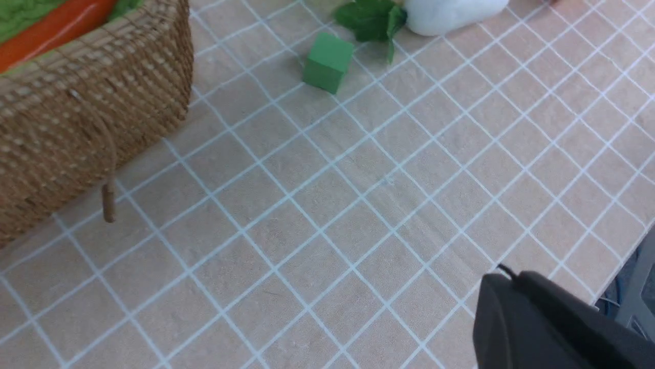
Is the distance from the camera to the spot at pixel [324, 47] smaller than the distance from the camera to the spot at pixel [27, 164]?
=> no
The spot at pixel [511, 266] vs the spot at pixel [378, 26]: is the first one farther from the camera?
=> no
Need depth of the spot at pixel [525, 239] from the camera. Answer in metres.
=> 0.421m
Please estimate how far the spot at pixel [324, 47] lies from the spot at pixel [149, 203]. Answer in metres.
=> 0.201m
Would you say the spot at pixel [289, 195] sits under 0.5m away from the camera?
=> yes
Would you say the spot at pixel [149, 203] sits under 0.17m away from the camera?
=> no
